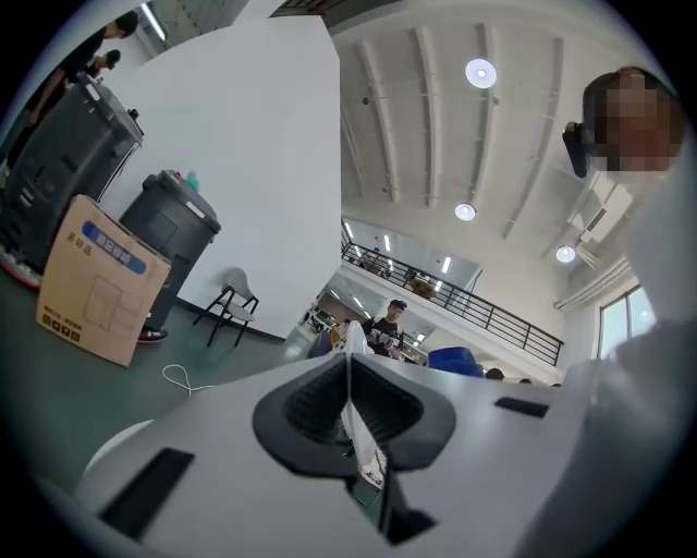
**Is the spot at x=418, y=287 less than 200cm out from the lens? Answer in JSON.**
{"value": false}

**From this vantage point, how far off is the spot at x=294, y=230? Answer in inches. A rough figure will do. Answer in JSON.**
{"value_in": 87}

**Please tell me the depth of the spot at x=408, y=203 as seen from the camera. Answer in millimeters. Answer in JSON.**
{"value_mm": 5970}

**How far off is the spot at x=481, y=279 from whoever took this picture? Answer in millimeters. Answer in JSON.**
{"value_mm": 4319}

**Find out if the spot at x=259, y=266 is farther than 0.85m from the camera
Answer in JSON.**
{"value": true}

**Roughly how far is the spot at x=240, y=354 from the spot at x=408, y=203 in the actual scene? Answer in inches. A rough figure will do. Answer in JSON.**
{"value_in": 271}

